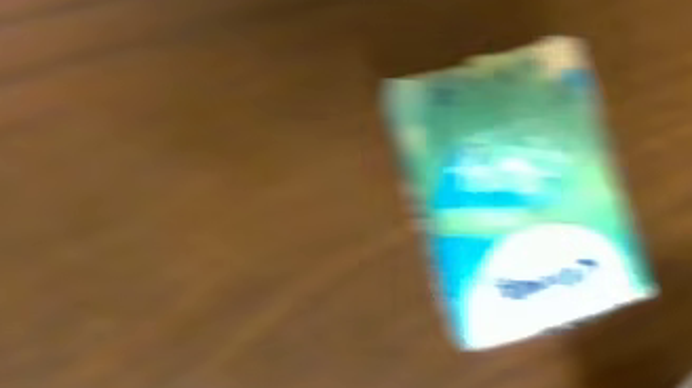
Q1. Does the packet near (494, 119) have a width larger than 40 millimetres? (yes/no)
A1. Yes.

